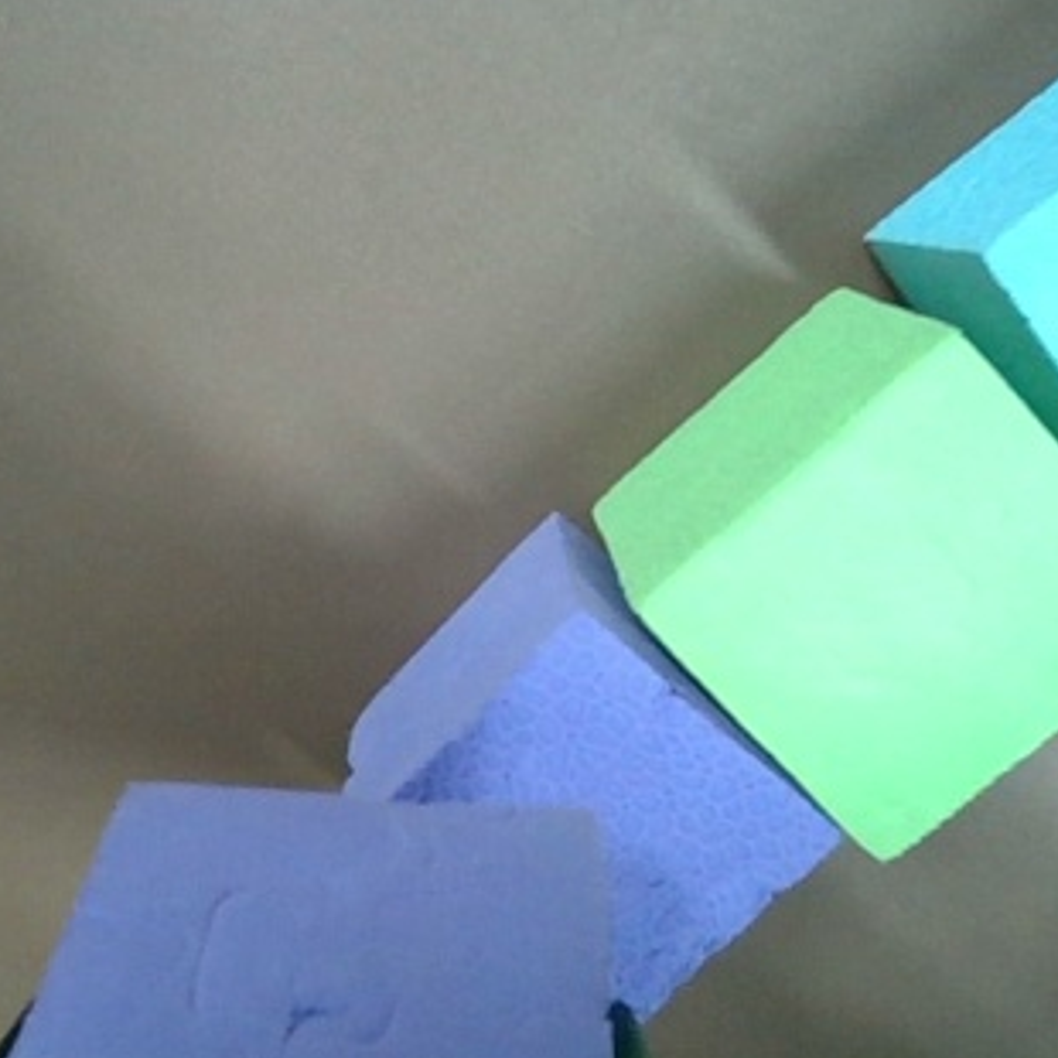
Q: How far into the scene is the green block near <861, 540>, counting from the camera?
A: 0.191 metres or so.
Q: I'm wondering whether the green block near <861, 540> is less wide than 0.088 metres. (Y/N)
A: Y
